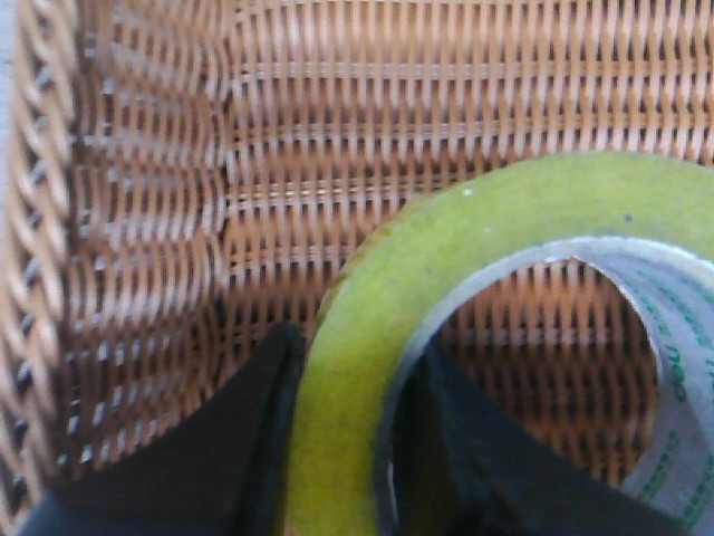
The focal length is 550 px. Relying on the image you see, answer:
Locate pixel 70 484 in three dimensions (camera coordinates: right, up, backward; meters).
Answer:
(-0.031, -0.026, -0.060)

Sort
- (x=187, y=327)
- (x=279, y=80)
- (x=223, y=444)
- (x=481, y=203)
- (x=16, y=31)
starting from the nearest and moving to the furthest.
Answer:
(x=223, y=444)
(x=481, y=203)
(x=16, y=31)
(x=187, y=327)
(x=279, y=80)

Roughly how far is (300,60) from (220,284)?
0.08 m

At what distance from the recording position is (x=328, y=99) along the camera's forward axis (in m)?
0.19

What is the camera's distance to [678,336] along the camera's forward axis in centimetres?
13.6

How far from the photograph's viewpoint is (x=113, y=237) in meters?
0.14

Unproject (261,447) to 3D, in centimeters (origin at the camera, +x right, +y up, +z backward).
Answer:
(-1.3, -2.7, -7.3)

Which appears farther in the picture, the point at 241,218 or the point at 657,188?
the point at 241,218

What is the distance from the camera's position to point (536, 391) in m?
0.17

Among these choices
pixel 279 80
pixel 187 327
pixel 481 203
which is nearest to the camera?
pixel 481 203

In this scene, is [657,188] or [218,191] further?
[218,191]

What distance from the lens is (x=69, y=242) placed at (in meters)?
0.13

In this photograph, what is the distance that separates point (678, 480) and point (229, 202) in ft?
0.49

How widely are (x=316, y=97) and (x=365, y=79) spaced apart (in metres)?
0.02

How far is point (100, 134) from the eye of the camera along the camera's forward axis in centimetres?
14.0

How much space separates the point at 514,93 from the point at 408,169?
4.3 centimetres

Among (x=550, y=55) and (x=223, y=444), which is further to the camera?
(x=550, y=55)

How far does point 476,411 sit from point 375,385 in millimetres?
21

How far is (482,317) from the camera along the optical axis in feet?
0.58

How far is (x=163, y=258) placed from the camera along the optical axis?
0.16 metres

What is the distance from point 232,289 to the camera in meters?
0.18

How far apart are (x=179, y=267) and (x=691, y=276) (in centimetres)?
13.1

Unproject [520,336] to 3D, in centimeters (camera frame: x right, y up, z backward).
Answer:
(5.2, -3.0, -17.6)
